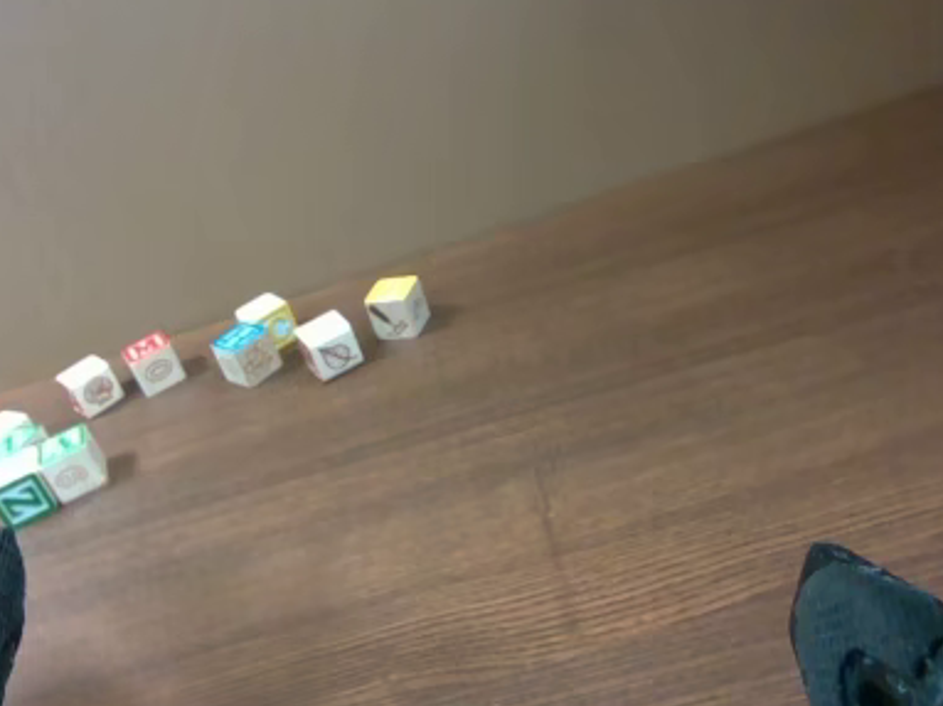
Prompt: Is the pale wooden cube located at (331, 350) positioned less than 320 mm from the arm's fingertips?
Response: No

